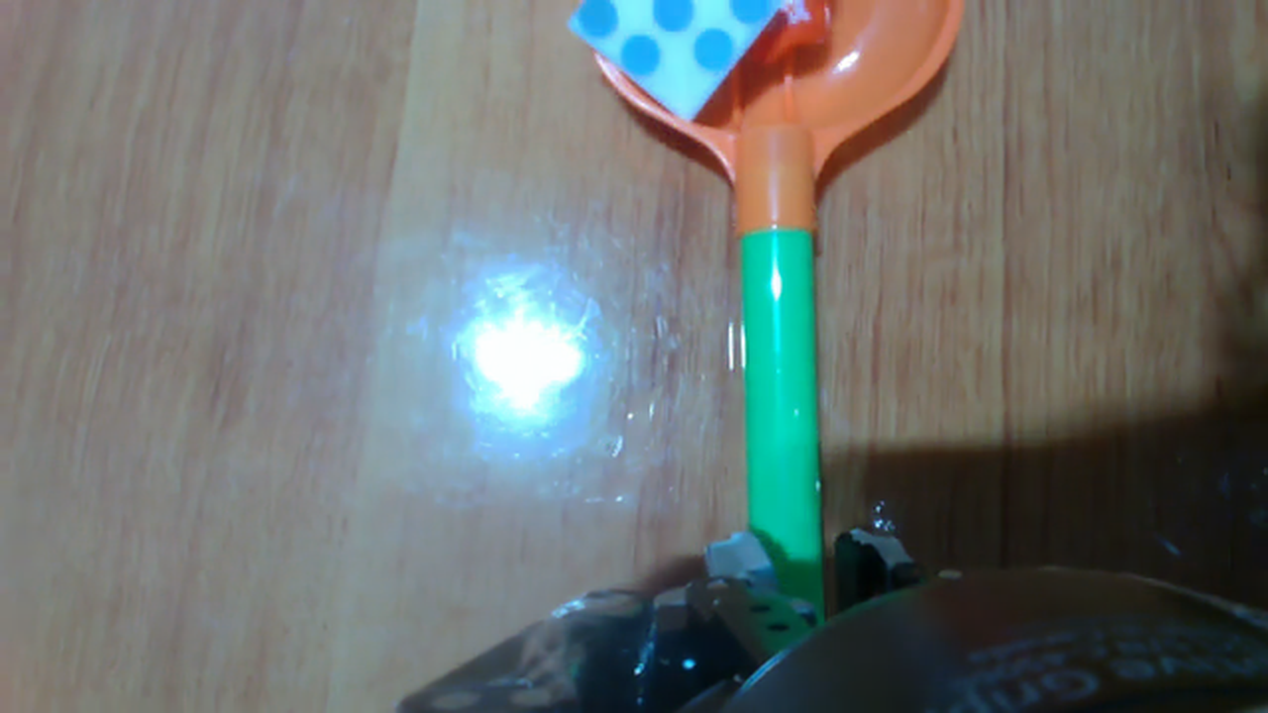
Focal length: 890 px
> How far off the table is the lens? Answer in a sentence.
It's 10.3 in up.
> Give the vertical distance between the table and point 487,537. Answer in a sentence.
Its height is 0.0 in.
